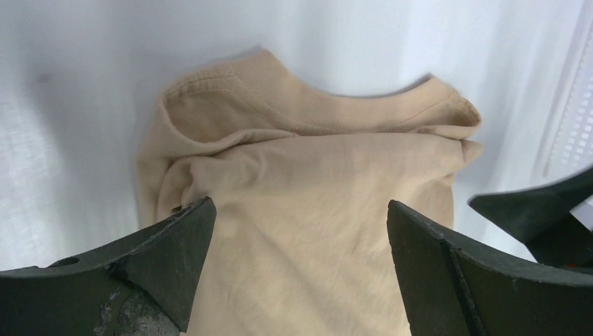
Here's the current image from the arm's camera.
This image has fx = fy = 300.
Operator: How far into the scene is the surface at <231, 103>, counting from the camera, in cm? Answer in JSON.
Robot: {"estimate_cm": 16.0}
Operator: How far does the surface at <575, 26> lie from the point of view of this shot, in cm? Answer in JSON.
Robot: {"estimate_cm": 36.3}
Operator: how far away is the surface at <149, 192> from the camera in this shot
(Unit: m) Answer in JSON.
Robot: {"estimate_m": 0.149}
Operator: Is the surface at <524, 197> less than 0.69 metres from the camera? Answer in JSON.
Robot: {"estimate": true}
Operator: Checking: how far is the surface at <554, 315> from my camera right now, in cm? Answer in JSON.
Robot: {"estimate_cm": 5.4}
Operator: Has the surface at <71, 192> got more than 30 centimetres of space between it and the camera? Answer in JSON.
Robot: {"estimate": false}
